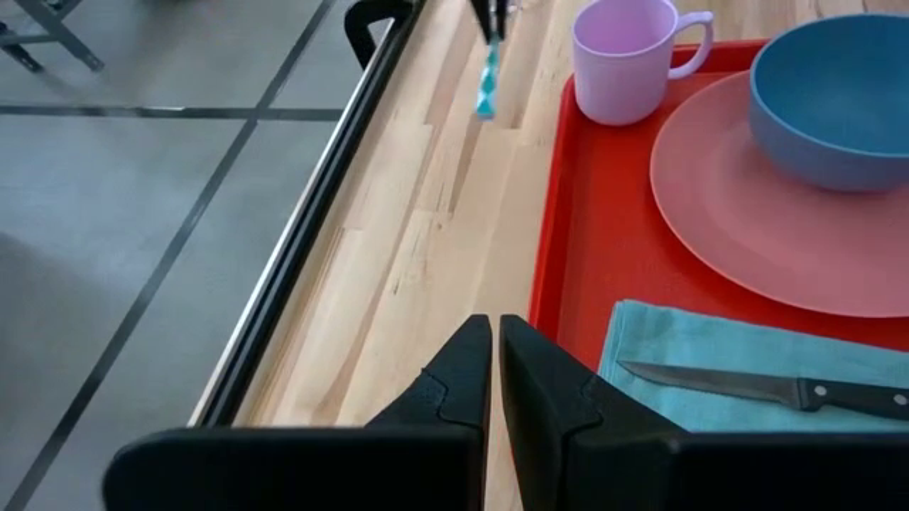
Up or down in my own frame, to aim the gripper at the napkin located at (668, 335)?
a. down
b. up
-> a. down
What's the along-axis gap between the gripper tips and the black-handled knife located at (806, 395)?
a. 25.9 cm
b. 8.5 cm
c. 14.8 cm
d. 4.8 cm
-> c. 14.8 cm
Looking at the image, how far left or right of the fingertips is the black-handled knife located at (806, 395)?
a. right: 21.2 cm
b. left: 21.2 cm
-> a. right: 21.2 cm
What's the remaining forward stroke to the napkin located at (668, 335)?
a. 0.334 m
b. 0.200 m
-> b. 0.200 m
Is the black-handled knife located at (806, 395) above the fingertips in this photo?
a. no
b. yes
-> a. no
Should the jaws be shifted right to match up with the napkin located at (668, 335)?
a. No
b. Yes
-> b. Yes
